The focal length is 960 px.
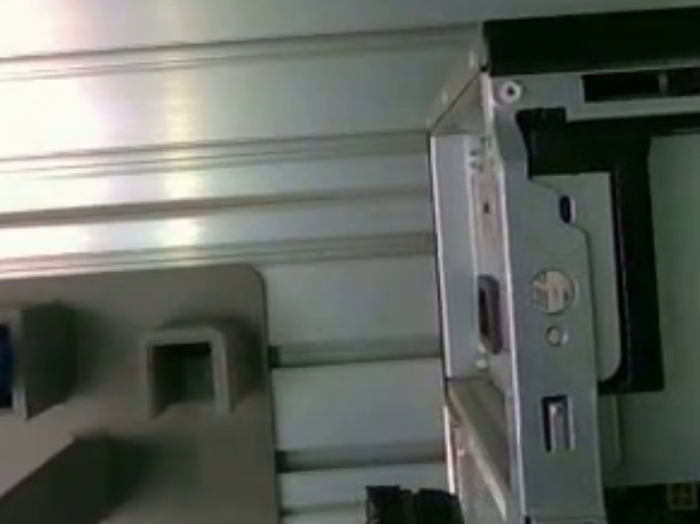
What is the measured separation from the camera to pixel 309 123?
36.4cm

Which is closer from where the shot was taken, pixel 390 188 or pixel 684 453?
pixel 684 453

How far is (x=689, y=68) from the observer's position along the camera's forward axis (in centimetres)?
19.8

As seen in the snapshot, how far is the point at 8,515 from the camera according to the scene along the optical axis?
27.0 centimetres

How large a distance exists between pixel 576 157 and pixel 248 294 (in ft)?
0.62

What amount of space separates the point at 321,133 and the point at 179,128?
0.06m

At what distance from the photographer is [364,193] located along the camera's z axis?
0.36 meters

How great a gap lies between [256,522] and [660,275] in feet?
0.69

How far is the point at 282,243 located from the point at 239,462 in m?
0.08

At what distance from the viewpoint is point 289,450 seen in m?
0.37

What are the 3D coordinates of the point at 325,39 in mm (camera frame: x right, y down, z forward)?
(-9, -86, 362)

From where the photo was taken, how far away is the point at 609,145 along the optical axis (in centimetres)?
19.8

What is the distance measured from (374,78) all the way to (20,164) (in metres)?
0.14

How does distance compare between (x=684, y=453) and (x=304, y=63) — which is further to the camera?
(x=304, y=63)

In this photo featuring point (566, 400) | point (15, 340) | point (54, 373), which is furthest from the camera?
point (54, 373)

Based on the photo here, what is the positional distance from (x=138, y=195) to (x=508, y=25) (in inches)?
8.19

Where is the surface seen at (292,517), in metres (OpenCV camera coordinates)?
(-0.022, 0.096, 0.370)

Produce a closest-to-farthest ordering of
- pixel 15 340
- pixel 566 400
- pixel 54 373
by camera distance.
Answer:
pixel 566 400 → pixel 15 340 → pixel 54 373

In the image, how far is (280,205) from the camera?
0.37 meters

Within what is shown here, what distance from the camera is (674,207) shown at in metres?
0.21

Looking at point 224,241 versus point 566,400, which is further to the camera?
point 224,241

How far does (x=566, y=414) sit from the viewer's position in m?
0.20

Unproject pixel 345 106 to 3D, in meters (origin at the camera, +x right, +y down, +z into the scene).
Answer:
(-0.002, -0.060, 0.363)
